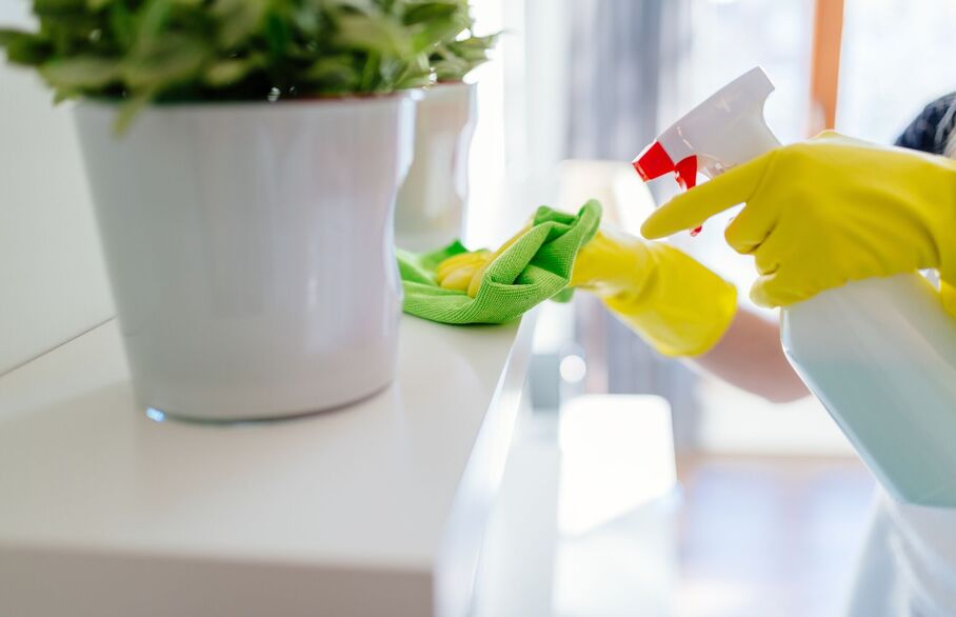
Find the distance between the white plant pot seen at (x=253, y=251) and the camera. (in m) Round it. 0.59 metres.
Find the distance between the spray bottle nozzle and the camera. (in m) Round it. 0.75 metres.
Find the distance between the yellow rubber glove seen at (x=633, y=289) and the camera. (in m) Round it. 1.00 metres.
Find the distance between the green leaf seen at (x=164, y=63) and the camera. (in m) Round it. 0.54 metres.
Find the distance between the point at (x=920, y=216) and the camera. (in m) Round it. 0.78 metres.
